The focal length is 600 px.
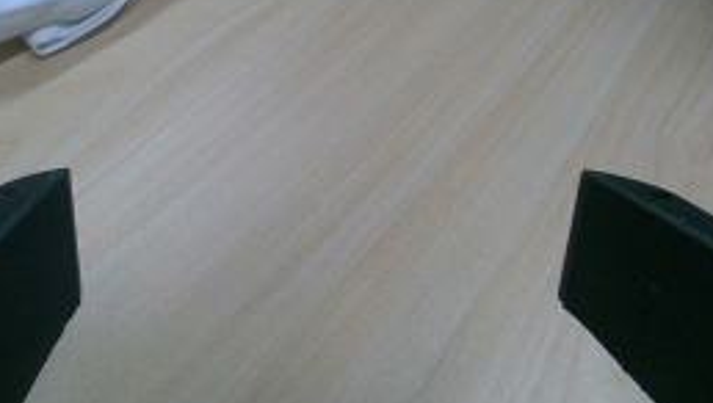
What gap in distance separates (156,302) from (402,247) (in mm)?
69

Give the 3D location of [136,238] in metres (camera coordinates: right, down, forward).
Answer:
(-0.059, 0.010, 0.155)

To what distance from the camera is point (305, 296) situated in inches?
6.16

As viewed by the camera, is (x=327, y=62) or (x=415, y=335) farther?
(x=327, y=62)

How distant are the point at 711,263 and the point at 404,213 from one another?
0.348ft

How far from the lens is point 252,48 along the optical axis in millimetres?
207

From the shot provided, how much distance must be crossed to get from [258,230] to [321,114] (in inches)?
1.98

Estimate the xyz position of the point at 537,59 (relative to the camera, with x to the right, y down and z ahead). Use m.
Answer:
(0.067, -0.054, 0.235)

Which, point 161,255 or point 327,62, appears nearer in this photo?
point 161,255

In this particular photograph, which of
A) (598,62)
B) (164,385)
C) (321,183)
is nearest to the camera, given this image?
(164,385)

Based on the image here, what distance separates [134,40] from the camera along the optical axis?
0.20 meters

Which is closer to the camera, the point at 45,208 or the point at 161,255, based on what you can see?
the point at 45,208

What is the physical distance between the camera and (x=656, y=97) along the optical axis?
236 millimetres

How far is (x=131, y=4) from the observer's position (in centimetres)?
20.7

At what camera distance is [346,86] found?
0.20m

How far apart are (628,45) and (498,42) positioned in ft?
0.18

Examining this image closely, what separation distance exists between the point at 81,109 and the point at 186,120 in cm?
3.3

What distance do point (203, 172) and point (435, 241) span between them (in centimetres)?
7.0

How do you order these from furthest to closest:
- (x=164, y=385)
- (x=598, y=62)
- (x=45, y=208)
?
(x=598, y=62) → (x=164, y=385) → (x=45, y=208)

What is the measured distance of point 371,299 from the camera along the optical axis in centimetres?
16.1

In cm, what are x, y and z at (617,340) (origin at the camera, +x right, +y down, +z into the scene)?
(3.6, 1.9, 9.2)

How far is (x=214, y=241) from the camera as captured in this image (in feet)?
0.52

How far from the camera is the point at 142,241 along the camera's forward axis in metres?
0.15
